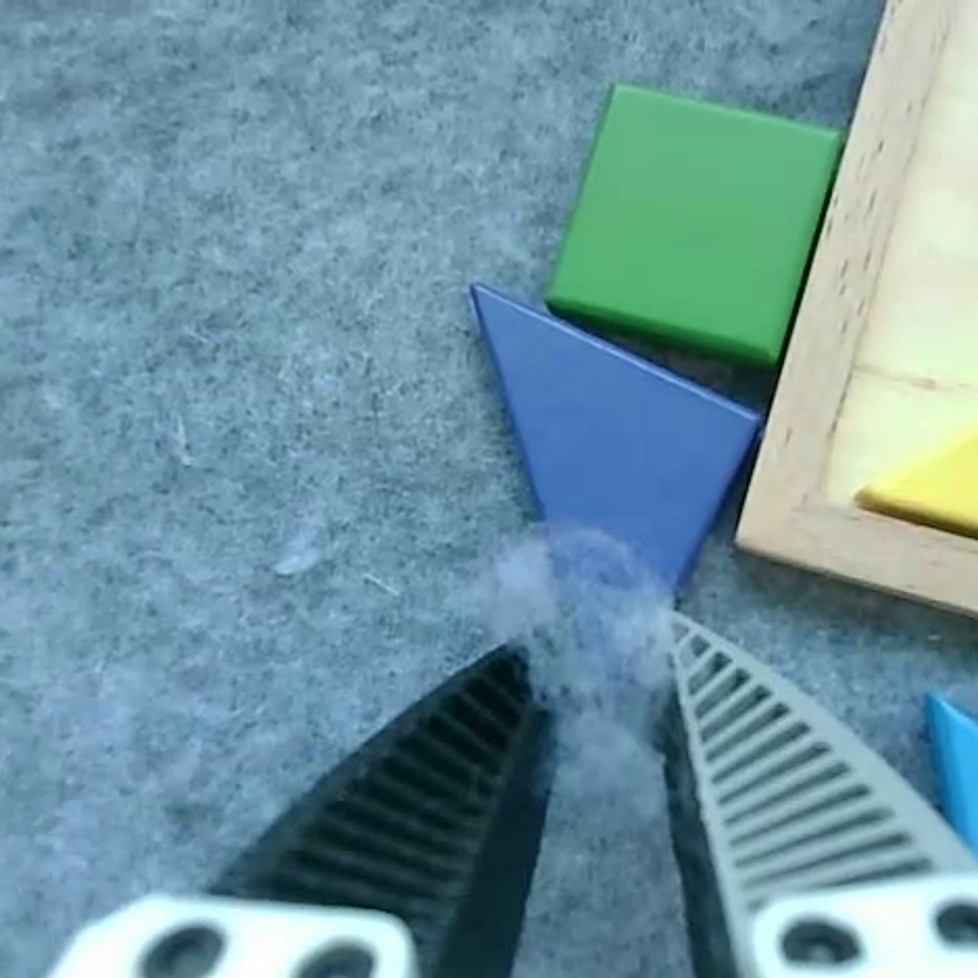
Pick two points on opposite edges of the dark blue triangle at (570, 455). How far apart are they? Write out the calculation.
True span ≈ 2.6 cm
Edge pixels: (542, 515), (621, 349)
Span in the image = √((621 − 542)² + (515 − 349)²) = 184 px
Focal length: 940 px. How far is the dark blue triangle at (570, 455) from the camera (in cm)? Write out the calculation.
Depth = focal length × true span / span in the image = 940 × 2.6 / 184 = 13.3 cm
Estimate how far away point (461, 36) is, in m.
0.151
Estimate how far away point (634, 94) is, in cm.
13.6
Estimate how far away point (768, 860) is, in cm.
8.2
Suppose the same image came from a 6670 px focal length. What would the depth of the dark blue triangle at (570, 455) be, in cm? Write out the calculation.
Depth = focal length × true span / span in the image = 6670 × 2.6 / 184 = 94.2 cm
